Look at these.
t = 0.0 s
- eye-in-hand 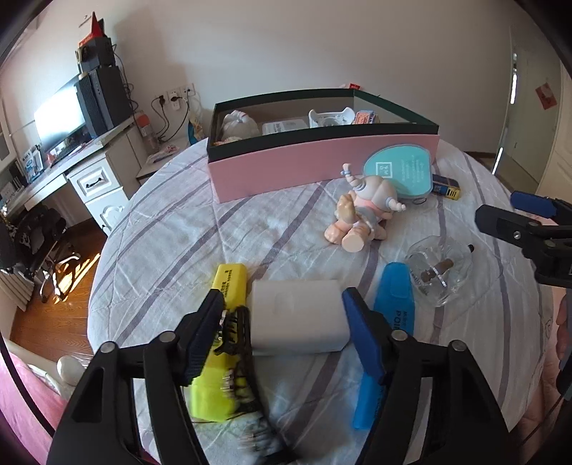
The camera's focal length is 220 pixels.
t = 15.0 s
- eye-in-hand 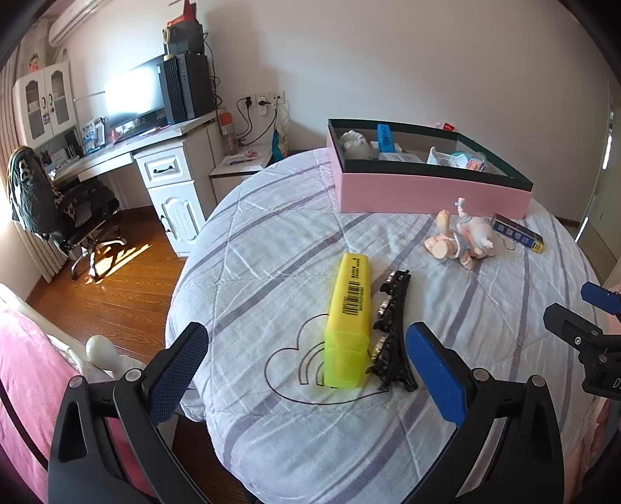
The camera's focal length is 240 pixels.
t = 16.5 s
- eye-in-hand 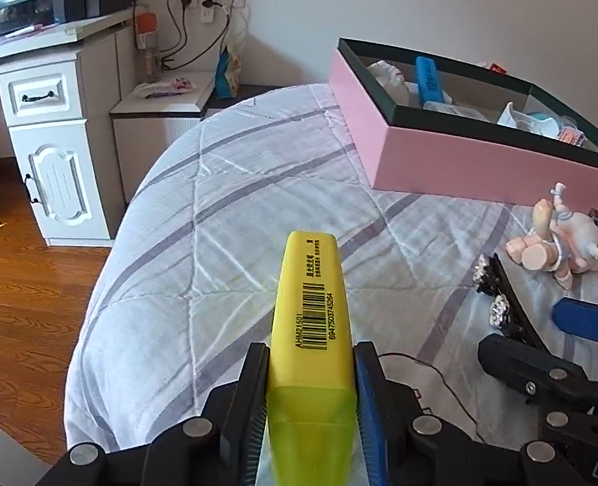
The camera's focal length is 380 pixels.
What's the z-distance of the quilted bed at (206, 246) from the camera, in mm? approx. 181 millimetres
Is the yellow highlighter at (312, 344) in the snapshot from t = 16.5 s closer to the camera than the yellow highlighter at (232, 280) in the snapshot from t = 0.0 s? yes
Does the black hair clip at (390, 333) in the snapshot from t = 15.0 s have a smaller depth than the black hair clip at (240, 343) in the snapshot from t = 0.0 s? no
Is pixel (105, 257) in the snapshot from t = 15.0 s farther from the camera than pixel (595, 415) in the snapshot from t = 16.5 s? yes
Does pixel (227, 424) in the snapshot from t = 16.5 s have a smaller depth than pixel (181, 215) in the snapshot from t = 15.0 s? yes
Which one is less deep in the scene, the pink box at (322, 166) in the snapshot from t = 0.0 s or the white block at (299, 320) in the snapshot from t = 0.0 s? the white block
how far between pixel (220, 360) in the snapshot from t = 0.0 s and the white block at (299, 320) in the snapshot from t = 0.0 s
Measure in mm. approx. 44 millimetres
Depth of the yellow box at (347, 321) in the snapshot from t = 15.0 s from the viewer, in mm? approx. 133 millimetres
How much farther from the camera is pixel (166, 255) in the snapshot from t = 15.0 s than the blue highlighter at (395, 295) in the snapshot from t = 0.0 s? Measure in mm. 1201 millimetres
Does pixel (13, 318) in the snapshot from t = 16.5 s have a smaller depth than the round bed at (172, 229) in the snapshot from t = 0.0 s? no
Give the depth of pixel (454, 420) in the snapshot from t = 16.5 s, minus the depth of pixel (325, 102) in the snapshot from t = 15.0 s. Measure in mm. -1052 millimetres
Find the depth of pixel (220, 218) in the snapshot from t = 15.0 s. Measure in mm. approx. 251 millimetres
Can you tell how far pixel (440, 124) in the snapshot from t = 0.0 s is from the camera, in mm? approx. 1461 millimetres
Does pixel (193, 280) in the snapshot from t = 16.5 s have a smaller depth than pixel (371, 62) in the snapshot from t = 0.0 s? yes
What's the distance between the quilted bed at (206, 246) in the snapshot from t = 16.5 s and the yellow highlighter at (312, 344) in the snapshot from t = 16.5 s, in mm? approx. 91 millimetres
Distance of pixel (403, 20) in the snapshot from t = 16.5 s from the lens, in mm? approx. 1222 millimetres
